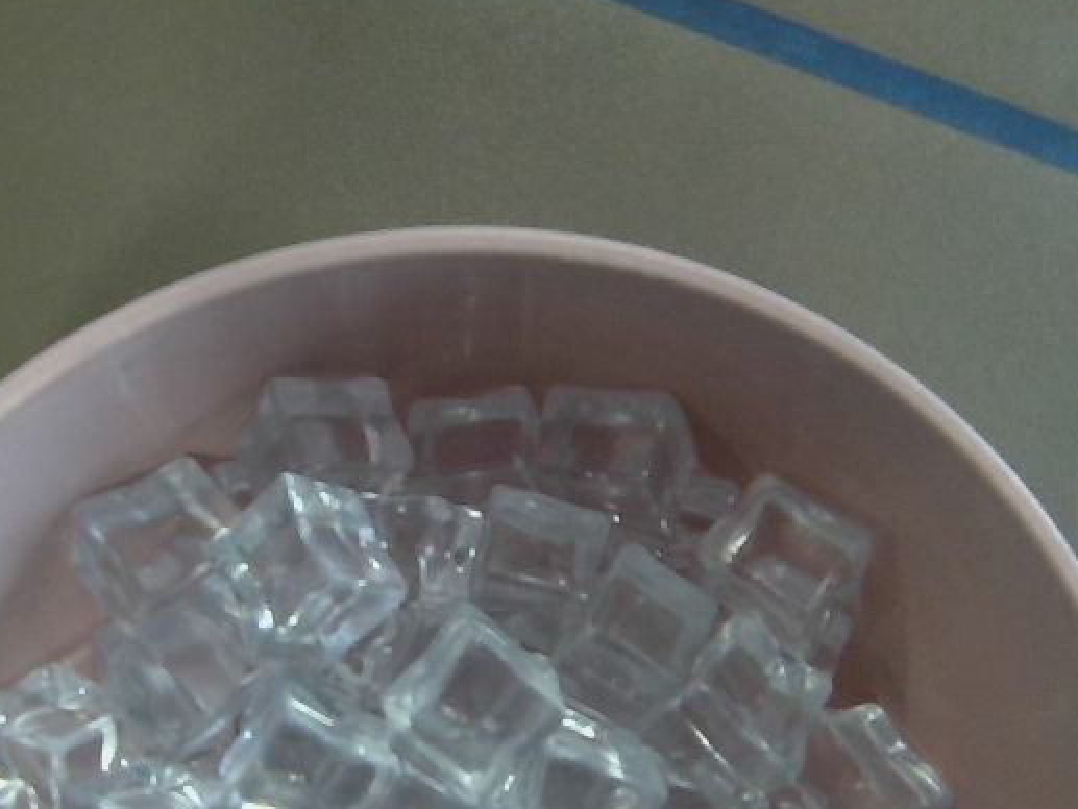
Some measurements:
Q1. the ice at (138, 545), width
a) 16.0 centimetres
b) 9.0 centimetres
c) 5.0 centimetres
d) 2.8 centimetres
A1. d

